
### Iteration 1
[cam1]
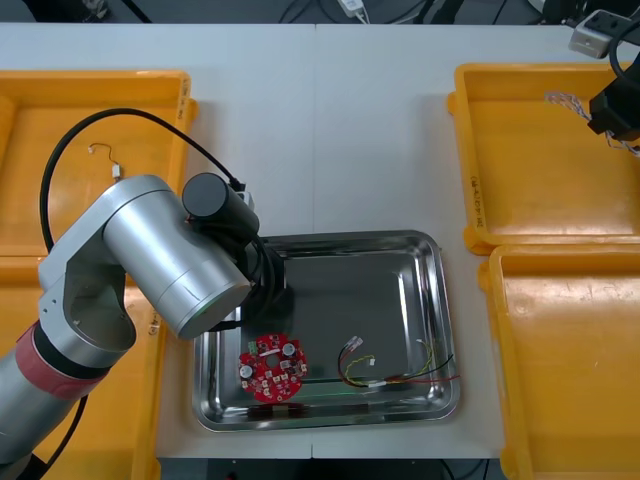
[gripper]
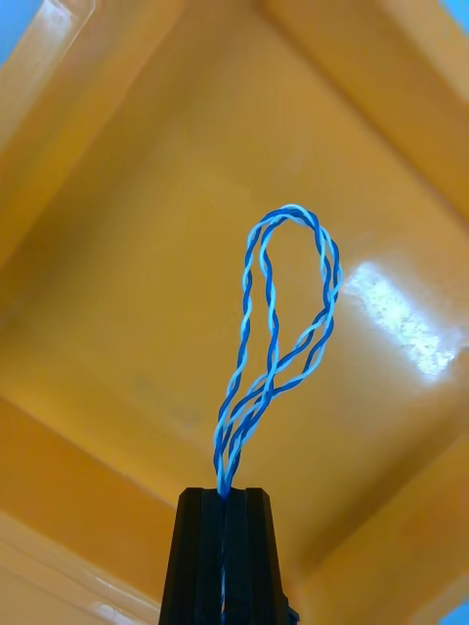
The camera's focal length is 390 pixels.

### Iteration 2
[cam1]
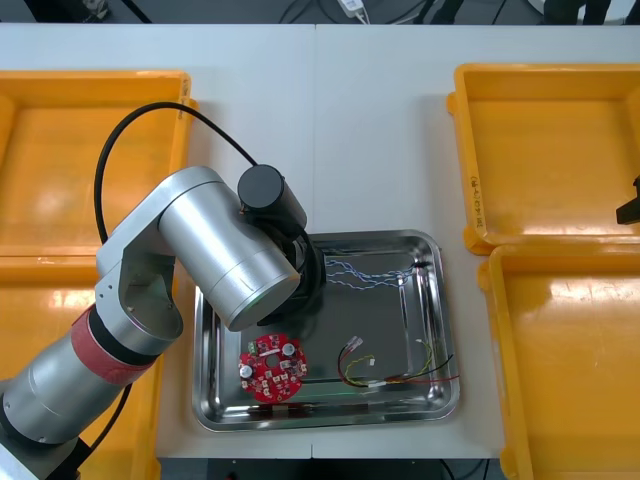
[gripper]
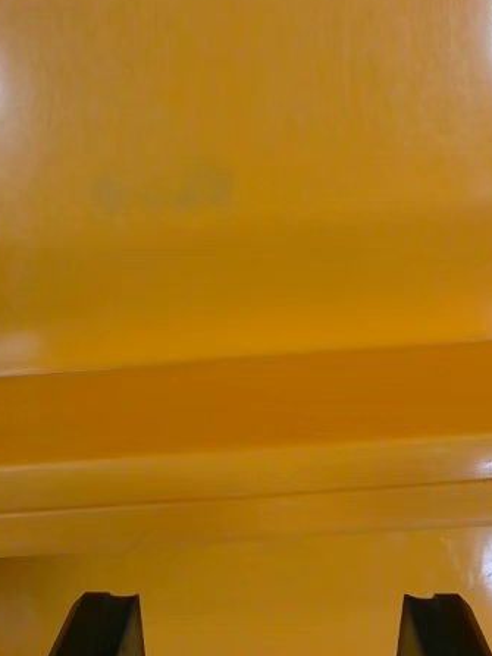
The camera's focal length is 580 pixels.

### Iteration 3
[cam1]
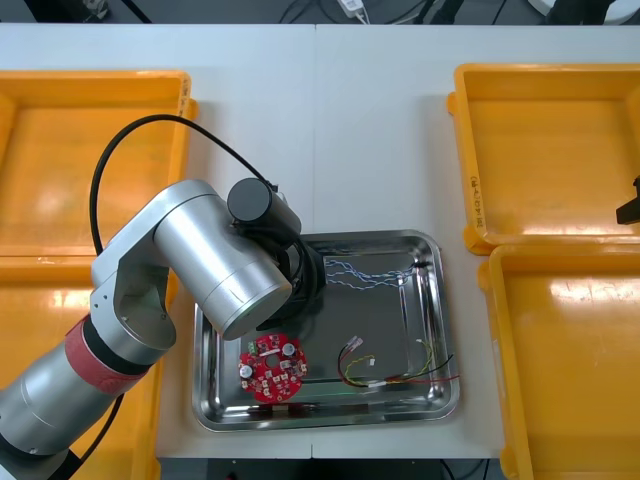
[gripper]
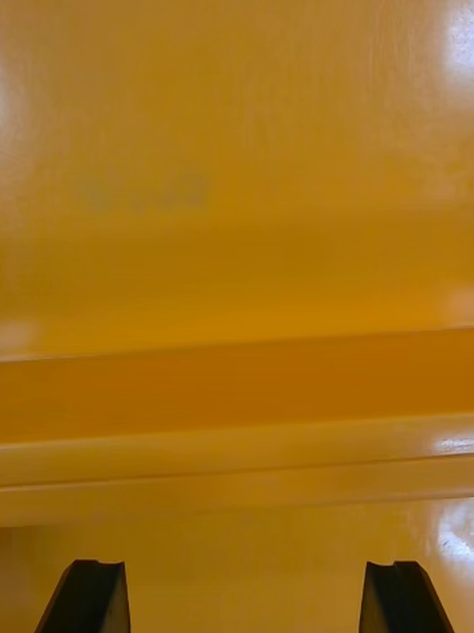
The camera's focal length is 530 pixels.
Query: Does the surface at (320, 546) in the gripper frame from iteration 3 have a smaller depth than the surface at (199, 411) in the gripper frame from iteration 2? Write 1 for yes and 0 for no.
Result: 0
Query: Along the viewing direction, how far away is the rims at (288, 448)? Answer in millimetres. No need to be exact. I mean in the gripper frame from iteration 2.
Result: 163 mm
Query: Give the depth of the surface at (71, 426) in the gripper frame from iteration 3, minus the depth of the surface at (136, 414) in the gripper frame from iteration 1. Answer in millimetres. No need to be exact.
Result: -77 mm
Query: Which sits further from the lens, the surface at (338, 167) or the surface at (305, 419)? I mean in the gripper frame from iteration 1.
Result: the surface at (305, 419)
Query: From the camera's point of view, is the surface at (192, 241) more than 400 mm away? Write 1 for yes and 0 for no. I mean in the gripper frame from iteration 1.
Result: 0
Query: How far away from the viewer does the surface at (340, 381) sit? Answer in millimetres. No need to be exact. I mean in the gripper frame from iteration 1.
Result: 251 mm
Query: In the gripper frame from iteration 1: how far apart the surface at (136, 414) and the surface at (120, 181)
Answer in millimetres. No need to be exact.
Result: 144 mm
